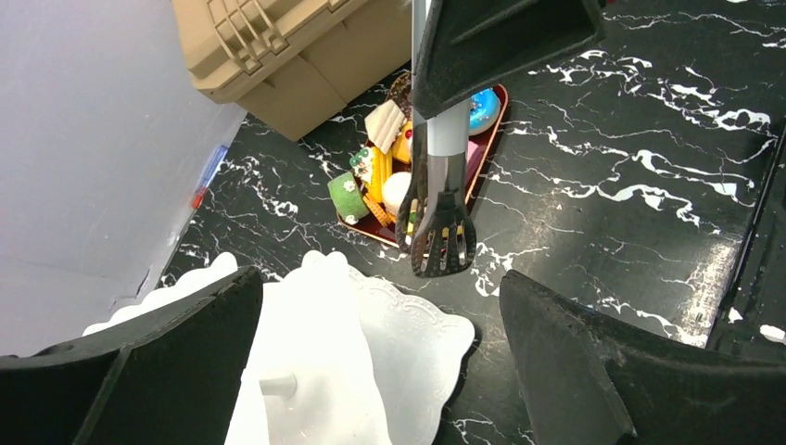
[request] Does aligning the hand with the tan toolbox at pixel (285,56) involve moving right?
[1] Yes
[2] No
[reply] 2
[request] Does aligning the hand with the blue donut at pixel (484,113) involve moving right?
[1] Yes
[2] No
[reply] 1
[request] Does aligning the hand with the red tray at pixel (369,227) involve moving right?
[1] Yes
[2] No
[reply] 2
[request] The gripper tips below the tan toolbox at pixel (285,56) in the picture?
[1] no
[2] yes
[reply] 2
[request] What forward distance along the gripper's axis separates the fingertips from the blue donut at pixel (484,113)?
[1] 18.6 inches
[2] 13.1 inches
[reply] 2
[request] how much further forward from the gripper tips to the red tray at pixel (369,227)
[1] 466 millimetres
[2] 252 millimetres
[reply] 2
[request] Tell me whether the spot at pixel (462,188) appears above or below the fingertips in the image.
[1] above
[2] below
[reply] 1
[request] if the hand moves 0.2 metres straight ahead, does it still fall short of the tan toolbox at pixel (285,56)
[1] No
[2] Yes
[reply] 2
